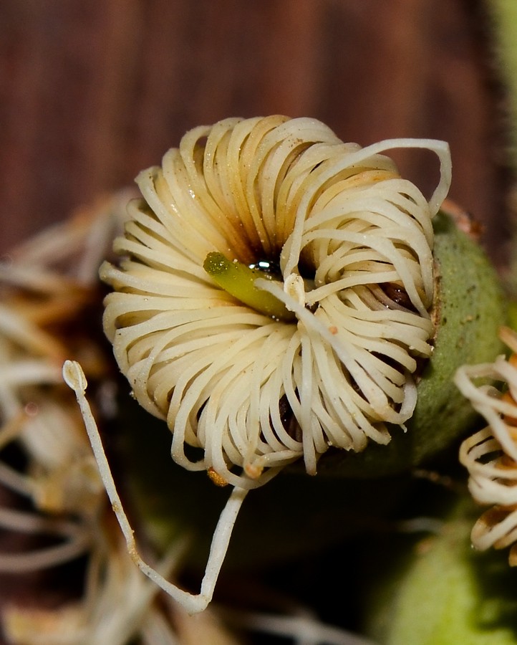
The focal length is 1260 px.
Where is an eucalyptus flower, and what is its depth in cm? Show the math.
Pixel: (271, 306)
Edges: (156, 582), (339, 141)
Size in pixels = √((339 - 156)² + (582 - 141)²) = 477 px
Physical size ≈ 1.3 cm
Distance from the camera = focal length · physical size / size in pixels = 1260 · 1.3 / 477 = 3.4 cm
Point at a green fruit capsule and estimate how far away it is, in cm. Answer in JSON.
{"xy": [453, 348], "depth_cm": 3.5}
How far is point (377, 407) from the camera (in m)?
0.032
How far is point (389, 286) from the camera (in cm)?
3.3
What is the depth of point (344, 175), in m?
0.033
